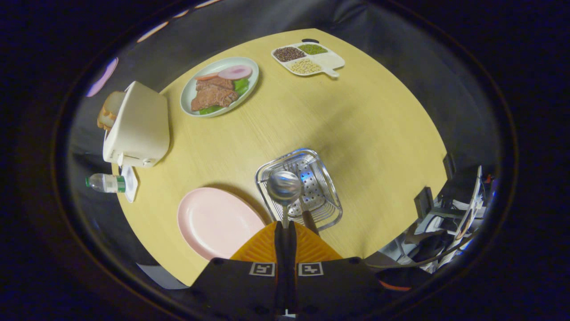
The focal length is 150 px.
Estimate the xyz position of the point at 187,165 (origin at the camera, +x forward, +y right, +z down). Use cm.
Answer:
(26.5, -21.9, -0.3)

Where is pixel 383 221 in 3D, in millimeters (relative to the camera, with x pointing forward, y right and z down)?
(241, 204, 133)

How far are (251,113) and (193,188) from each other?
0.715 feet

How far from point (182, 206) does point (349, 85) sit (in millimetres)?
487

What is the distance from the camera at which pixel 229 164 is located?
0.27 m

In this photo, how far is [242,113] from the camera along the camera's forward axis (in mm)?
275

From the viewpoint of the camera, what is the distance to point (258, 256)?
77 mm

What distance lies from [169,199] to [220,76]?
0.36 m

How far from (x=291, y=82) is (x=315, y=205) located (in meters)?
0.30

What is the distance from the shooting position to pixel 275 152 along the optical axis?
268 millimetres

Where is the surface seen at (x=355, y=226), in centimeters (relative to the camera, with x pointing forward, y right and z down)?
(24.9, 13.6, 13.8)

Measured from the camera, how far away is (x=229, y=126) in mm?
272

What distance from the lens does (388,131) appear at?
0.27 metres

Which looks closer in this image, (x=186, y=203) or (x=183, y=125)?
(x=186, y=203)

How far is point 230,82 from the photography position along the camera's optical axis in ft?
0.81

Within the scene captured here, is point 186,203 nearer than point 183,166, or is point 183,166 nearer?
point 186,203

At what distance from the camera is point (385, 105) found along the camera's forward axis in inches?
10.90

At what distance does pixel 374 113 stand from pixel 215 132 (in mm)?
359

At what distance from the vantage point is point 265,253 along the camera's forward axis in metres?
0.08

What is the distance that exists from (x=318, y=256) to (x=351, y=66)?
0.47m
